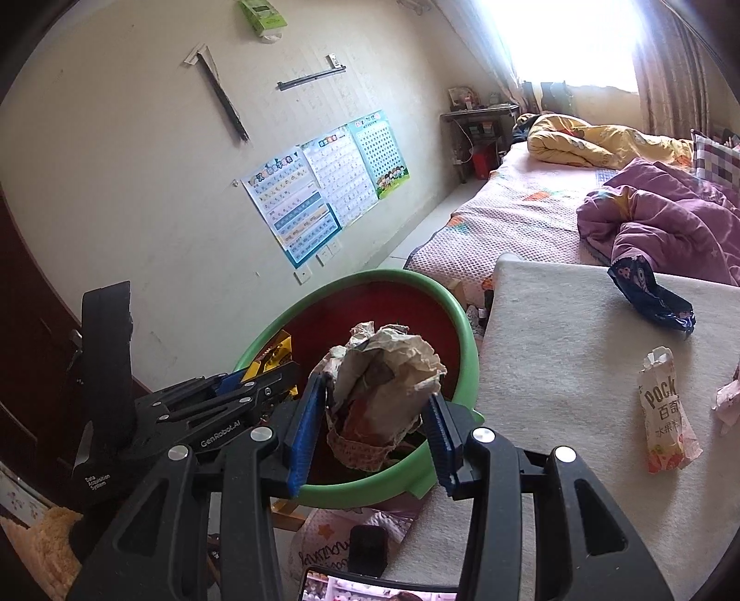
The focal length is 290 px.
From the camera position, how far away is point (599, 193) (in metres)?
0.653

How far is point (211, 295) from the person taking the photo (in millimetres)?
1178

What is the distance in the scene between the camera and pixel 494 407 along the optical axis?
0.207 meters

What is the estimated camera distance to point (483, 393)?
8.65 inches

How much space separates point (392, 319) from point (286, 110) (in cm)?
142.9

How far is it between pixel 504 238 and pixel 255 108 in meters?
1.272

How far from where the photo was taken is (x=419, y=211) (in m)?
2.118

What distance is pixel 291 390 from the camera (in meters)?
0.190

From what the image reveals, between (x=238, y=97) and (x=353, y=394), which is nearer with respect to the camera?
(x=353, y=394)

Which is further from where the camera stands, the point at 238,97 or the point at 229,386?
the point at 238,97

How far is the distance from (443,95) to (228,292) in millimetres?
2479

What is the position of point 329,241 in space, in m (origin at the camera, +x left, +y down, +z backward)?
(0.231, -0.404, -1.596)

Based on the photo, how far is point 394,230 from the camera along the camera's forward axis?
1963 millimetres

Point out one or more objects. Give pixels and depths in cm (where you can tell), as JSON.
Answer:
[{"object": "dark blue wrapper", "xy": [656, 301]}, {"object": "phone", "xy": [379, 587]}, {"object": "white Pocky packet", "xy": [666, 416]}, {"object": "crumpled paper wad", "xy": [393, 375], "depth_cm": 10.5}, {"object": "white blanket", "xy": [555, 370], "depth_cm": 20.4}, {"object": "pink scrap", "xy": [728, 402]}]

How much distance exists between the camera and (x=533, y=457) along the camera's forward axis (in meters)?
0.068

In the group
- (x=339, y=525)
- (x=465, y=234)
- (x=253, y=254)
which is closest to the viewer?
(x=339, y=525)

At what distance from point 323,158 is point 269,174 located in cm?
35.1

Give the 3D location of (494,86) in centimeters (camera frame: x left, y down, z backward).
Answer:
(-114.4, -206.7, -180.7)
